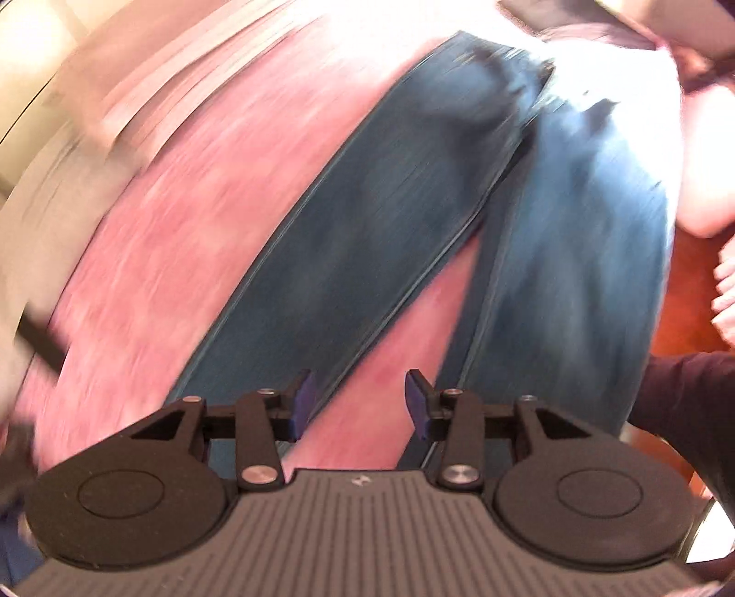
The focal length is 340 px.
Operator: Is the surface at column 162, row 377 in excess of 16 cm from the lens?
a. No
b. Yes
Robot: b
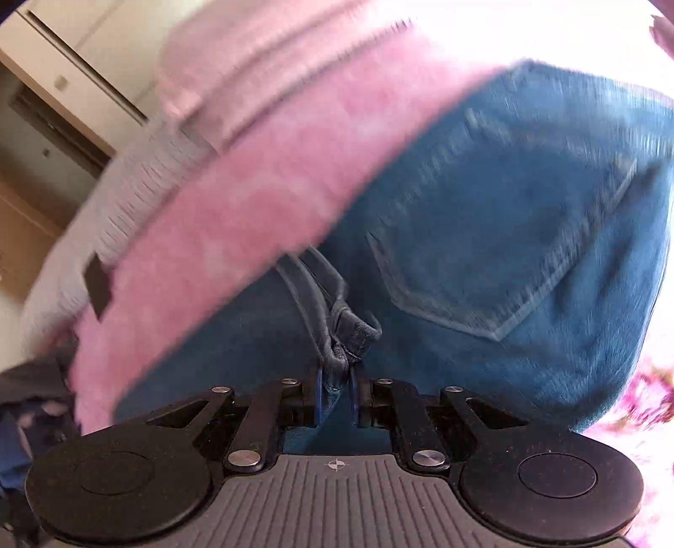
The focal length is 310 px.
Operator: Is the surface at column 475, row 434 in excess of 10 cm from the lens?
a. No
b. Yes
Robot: a
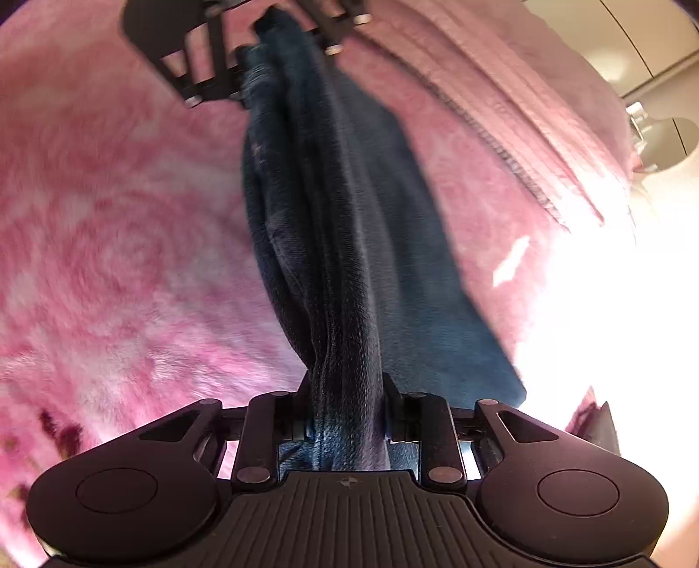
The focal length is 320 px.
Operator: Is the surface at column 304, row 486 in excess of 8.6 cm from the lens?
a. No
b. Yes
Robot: a
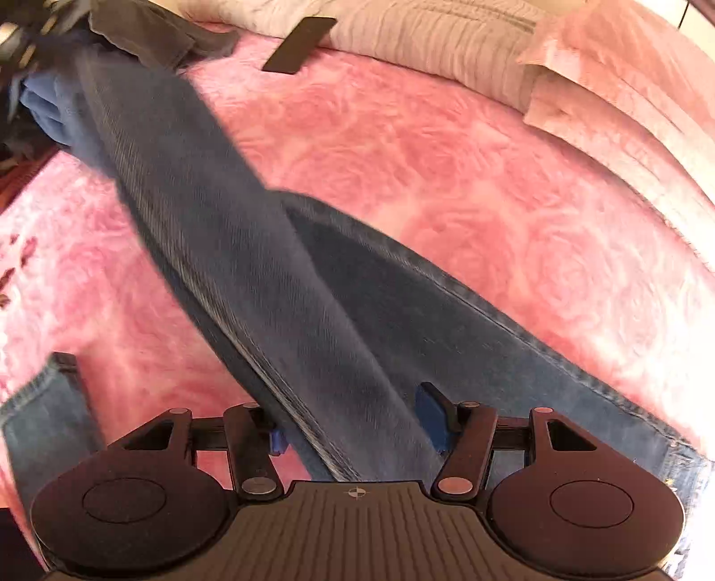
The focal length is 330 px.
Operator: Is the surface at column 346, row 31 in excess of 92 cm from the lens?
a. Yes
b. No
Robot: b
